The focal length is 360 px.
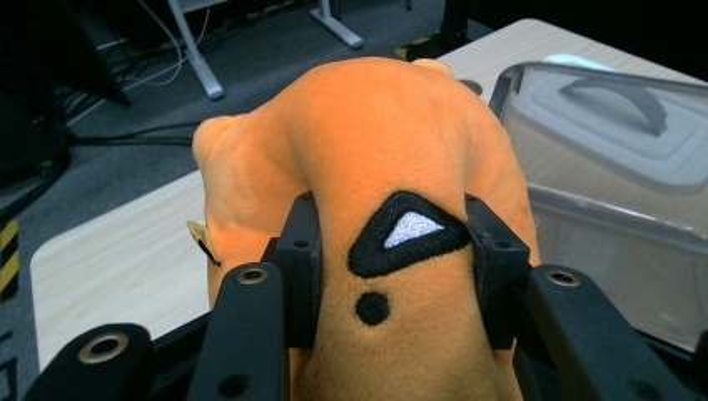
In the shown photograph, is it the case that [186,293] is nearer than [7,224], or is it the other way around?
[186,293]

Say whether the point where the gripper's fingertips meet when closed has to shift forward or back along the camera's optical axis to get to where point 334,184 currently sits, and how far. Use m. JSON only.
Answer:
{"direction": "back", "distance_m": 0.030}

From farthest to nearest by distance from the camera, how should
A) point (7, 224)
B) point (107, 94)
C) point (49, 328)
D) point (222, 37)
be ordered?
point (222, 37) > point (107, 94) > point (7, 224) > point (49, 328)

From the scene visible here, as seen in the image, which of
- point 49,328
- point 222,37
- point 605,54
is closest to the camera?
point 49,328

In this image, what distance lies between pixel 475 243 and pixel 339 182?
0.033 m

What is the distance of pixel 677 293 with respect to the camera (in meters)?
0.304

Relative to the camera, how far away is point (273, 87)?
1.684 metres

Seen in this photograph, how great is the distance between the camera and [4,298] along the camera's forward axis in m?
1.061

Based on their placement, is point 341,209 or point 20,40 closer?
point 341,209

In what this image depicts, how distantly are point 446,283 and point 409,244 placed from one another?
0.011 m

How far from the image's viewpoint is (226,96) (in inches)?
65.28

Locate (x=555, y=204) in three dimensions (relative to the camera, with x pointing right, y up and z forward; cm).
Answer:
(20.3, -0.4, 36.3)

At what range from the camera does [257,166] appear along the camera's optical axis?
0.373 feet

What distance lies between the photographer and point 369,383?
0.071m

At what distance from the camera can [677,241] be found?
0.334m

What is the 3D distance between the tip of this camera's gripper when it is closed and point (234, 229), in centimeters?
4.9

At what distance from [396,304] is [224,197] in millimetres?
72

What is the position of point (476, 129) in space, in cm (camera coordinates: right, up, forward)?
(3.6, 2.1, 10.8)

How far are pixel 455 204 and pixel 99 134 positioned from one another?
1848 mm

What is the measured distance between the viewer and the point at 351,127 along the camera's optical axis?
0.087 m

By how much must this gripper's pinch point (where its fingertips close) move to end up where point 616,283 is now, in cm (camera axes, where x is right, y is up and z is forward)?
(21.9, -6.4, 19.9)

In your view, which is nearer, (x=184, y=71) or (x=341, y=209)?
(x=341, y=209)

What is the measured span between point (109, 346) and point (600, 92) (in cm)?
35.6

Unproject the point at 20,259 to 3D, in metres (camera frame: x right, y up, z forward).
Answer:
(-1.064, -0.188, 1.148)

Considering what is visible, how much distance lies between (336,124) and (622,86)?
303 mm

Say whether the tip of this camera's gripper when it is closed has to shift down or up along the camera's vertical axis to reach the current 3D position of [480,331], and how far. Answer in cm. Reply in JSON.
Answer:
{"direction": "down", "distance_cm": 2.0}

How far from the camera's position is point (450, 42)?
1.733 metres
